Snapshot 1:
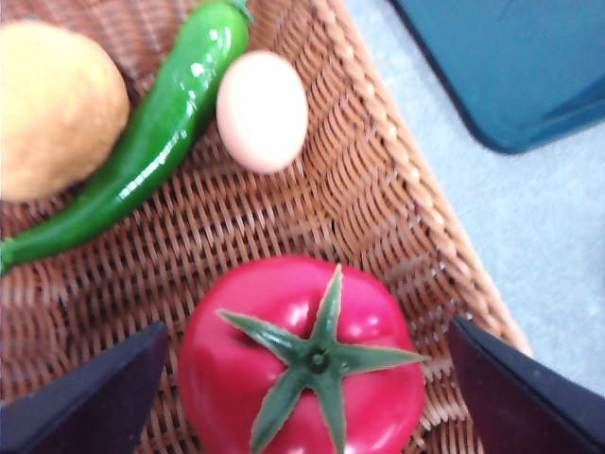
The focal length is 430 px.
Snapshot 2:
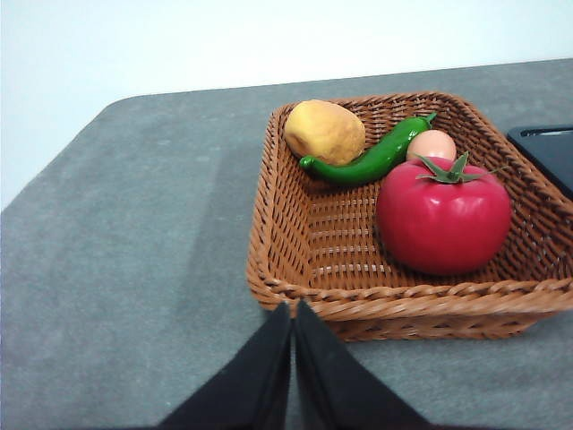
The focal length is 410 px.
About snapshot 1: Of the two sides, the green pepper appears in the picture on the left.
